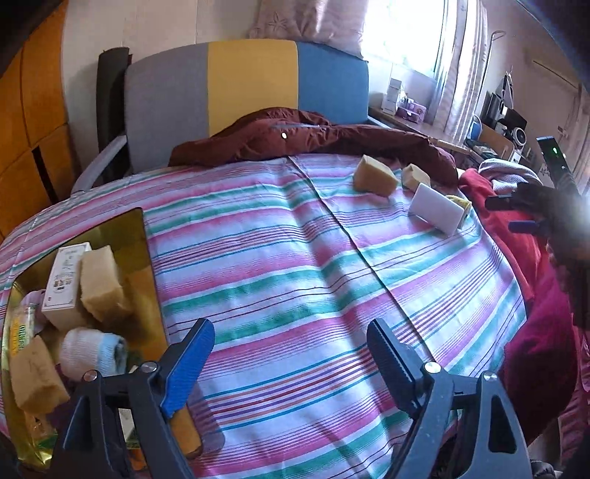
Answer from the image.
[INFO] the spot at pixel (375, 272) depth (from camera): 25.5 cm
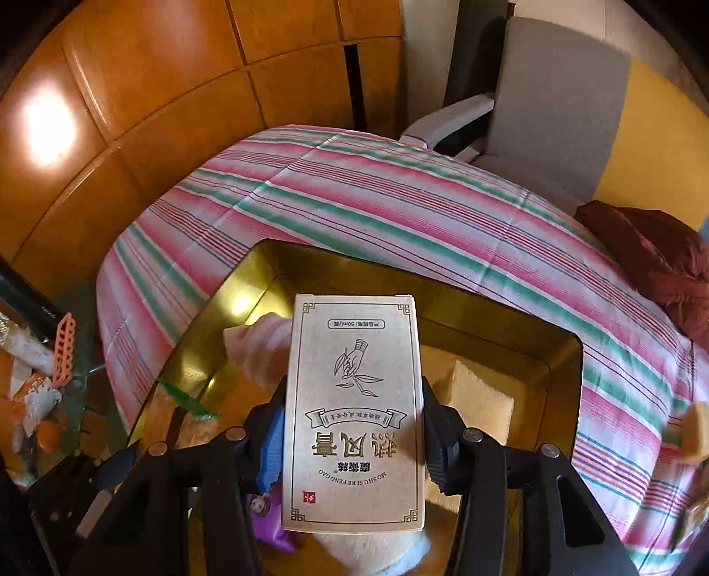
[INFO] the spot at pixel (481, 406) depth (from camera): 12.8 cm
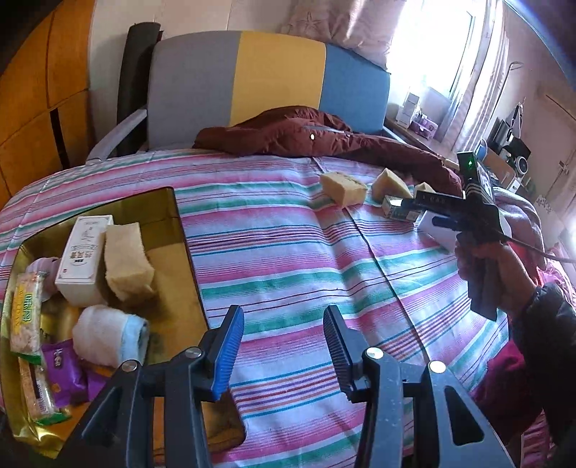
[INFO] the spot at pixel (244, 344) depth (from camera): 18.9 cm
